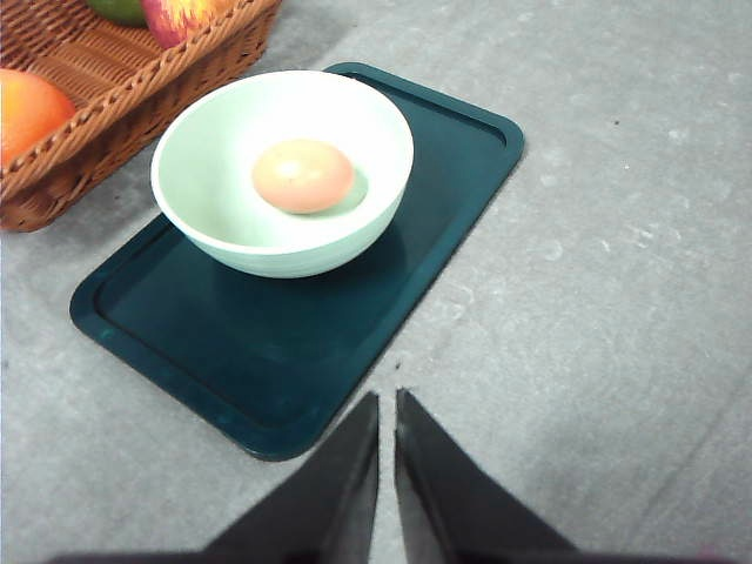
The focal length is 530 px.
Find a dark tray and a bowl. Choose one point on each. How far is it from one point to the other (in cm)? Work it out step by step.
Dark tray: pixel (264, 355), depth ≈ 27.5 cm
Bowl: pixel (207, 153), depth ≈ 29.4 cm
Gap in the image plane ≈ 11.5 cm
Depth gap = 29.4 - 27.5 = 1.9 cm
Distance = √(gap in the image plane² + depth gap²) = √(11.5² + 1.9²) = 11.7 cm
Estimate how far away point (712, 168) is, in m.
0.347
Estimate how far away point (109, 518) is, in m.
0.237
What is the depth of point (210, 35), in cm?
32.6
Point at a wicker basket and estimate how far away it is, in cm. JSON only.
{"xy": [129, 87], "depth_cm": 30.6}
